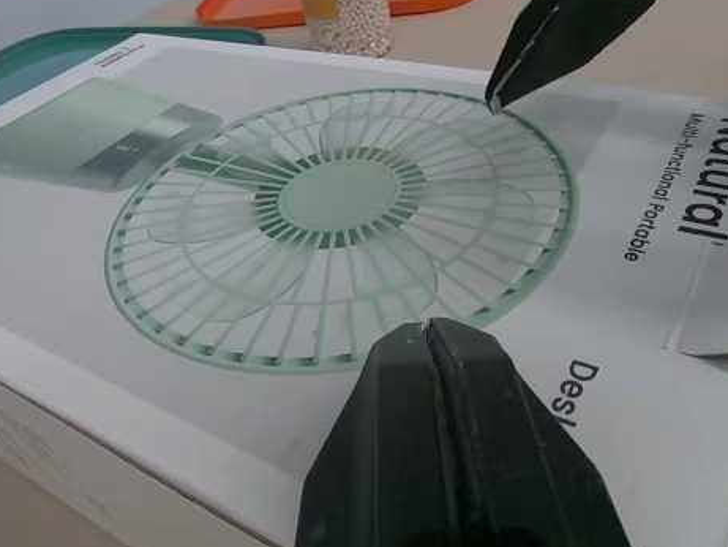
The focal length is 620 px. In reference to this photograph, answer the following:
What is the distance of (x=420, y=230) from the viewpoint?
141 mm

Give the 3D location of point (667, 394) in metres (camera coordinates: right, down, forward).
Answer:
(0.049, 0.019, 0.097)

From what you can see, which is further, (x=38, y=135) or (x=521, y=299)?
(x=38, y=135)

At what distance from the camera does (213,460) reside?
101 mm

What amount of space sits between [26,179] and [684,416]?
0.183 m

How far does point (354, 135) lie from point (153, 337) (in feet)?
0.273

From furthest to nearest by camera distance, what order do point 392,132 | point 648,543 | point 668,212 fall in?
point 392,132, point 668,212, point 648,543

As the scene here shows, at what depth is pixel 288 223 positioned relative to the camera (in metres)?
0.150

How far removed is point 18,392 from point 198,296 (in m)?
0.039

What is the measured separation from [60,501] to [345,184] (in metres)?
0.135

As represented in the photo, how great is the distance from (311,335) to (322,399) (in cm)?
1.6

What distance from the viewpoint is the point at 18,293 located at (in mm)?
144

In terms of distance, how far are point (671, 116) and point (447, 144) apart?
0.060 metres

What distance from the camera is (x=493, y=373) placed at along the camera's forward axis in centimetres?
8.0

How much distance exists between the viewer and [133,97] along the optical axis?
0.730 feet

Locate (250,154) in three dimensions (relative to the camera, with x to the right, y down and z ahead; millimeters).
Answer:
(-32, -34, 178)

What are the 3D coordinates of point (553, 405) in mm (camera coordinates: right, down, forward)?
(31, 22, 99)

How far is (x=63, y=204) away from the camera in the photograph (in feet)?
0.564

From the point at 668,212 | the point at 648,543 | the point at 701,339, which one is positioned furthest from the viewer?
the point at 668,212

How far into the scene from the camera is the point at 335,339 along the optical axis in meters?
0.118

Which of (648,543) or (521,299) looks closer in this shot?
(648,543)

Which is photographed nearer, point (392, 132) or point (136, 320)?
point (136, 320)

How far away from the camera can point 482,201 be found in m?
0.146
